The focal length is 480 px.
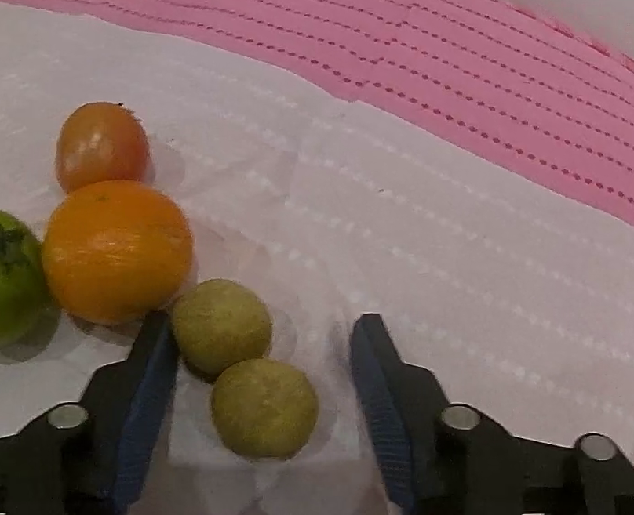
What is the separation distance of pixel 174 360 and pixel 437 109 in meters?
0.141

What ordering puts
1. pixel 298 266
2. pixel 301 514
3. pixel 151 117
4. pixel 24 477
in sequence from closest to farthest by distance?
pixel 24 477 < pixel 301 514 < pixel 298 266 < pixel 151 117

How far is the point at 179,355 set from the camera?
11.8 cm

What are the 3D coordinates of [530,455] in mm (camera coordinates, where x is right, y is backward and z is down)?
(40, -78, 37)

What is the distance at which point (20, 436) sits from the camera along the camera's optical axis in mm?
68

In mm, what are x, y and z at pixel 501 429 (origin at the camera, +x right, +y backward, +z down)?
(34, -79, 32)

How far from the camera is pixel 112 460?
0.230 ft

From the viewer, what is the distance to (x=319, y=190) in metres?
0.159

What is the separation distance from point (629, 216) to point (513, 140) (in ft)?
0.194

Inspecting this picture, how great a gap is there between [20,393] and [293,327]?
79 mm

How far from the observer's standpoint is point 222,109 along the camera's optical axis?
0.176 metres

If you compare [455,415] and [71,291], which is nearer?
[455,415]

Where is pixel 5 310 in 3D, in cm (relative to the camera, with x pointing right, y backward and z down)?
(-7.4, -9.9, 1.5)

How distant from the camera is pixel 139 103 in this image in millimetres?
175

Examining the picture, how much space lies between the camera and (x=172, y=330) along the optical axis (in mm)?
111

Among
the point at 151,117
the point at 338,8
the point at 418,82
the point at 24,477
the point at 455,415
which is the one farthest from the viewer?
the point at 338,8

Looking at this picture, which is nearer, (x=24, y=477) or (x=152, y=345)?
(x=24, y=477)

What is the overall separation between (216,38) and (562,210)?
166mm

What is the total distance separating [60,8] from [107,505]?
25.8 centimetres

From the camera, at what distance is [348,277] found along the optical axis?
0.142 meters

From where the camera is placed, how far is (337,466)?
0.113m

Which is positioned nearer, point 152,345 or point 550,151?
point 152,345

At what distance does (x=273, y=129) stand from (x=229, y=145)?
0.058ft
